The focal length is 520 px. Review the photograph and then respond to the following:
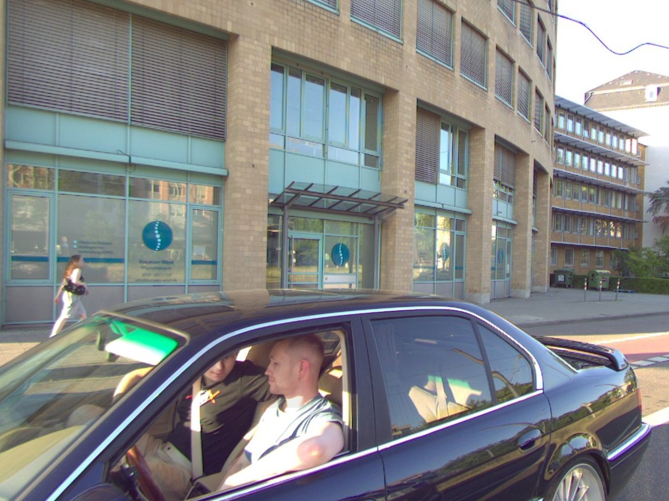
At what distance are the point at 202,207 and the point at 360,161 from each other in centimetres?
671

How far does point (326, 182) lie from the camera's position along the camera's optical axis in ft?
51.2

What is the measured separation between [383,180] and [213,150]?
18.8 feet

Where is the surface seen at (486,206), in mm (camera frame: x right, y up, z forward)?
(6102, 1689, 20509)

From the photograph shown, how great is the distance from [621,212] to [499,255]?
38.2 metres

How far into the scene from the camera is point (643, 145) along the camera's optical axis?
191ft

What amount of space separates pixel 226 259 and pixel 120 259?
95.1 inches

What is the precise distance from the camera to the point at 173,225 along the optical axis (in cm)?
1308

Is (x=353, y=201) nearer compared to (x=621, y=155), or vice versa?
(x=353, y=201)

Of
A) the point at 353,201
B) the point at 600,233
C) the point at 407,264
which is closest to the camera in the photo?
the point at 353,201

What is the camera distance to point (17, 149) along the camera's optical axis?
11.4 m

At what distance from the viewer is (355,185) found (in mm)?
16413

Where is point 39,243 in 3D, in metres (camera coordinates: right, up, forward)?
(-6.20, 0.12, 11.68)

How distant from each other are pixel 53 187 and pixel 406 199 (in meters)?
9.60

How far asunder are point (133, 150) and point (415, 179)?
855cm

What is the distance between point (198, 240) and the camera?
13418 mm

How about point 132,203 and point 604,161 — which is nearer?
point 132,203

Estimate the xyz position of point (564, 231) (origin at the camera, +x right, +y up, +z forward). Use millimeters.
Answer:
(21532, 1757, 47305)

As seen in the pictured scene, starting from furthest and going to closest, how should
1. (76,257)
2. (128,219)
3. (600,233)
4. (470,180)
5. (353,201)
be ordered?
(600,233) > (470,180) > (353,201) > (128,219) > (76,257)

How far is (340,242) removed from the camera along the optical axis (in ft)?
52.5

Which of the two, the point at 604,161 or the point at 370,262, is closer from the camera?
the point at 370,262

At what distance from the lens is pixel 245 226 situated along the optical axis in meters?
13.2

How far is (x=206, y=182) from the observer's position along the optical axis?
13.5 meters
